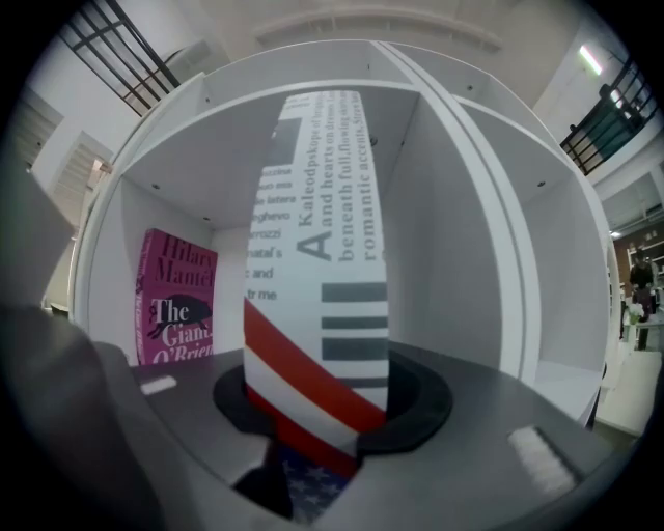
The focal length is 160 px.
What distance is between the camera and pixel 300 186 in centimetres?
6.5

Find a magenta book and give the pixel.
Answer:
(172, 302)

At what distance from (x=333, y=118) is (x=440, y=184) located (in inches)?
3.14

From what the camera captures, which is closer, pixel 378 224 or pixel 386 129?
pixel 378 224

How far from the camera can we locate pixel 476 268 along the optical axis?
0.061 m

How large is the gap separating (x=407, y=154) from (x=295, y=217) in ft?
0.438

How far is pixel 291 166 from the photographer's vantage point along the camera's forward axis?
0.067 metres

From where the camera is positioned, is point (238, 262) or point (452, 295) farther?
point (238, 262)

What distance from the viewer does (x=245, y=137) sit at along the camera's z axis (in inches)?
4.64

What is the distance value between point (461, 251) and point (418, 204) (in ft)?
0.203

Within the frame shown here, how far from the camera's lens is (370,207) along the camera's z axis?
0.204 ft

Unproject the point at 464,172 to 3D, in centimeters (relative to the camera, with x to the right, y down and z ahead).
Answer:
(7.0, -4.8, 6.3)

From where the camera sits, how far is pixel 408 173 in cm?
12.8

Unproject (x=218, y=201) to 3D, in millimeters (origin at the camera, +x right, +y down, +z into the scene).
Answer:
(-193, -100, 216)

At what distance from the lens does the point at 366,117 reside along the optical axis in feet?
0.347

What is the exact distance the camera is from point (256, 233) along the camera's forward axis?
6.1 cm

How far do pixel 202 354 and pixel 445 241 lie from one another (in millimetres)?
431
